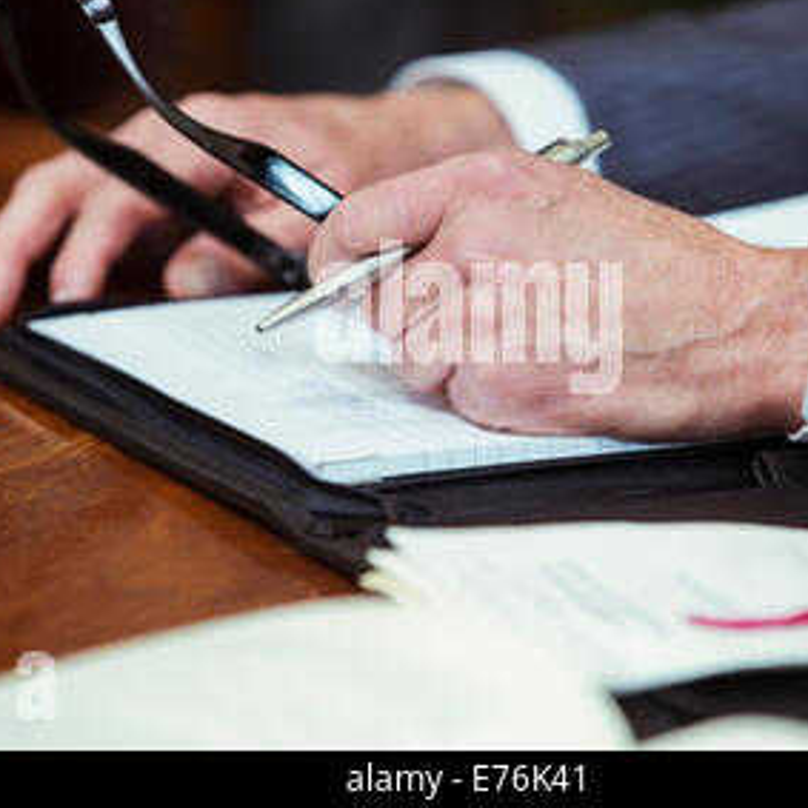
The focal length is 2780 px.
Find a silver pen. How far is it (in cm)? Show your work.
Position in the image: (404, 252)
Edges: (258, 329), (606, 132)
Span in the image = √((606 − 258)² + (329 − 132)²) = 400 px
Physical span ≈ 11.9 cm
Distance from the camera = focal length × physical span ÷ span in the image = 2780 × 11.9 ÷ 400 = 82.7 cm
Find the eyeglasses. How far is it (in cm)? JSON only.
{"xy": [161, 178], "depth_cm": 97.5}
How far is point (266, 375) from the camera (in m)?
0.848
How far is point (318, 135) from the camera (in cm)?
104.0
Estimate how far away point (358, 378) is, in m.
0.851
